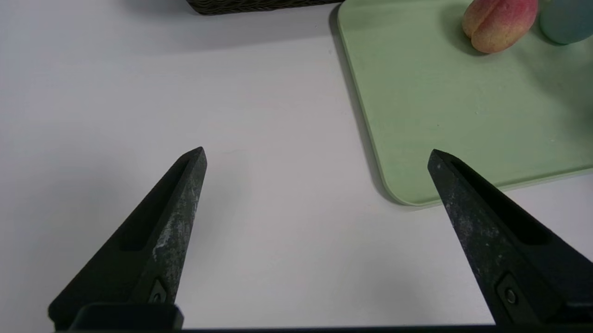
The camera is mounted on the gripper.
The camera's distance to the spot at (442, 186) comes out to 4.7 inches.
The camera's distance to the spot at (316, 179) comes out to 12.4 inches.
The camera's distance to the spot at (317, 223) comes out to 11.9 inches.
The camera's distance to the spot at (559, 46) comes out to 15.6 inches.
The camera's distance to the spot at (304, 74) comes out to 13.8 inches.
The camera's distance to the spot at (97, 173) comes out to 11.7 inches.
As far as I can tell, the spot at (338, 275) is 11.4 inches from the camera.
